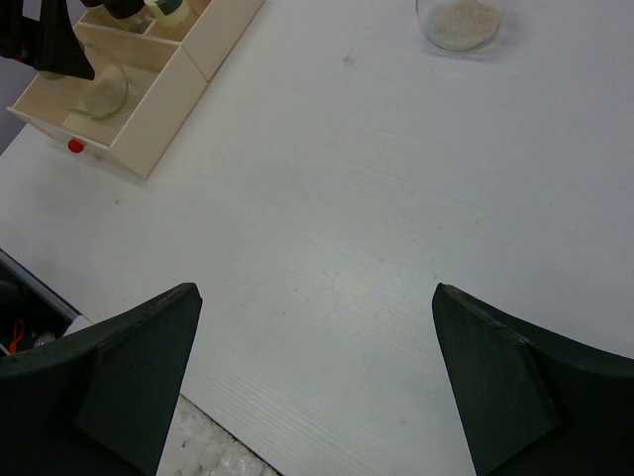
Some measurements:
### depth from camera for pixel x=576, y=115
Approximately 15.3 inches

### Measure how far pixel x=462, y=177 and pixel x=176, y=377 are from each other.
Approximately 13.8 inches

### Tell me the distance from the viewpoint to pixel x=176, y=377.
Approximately 5.0 inches

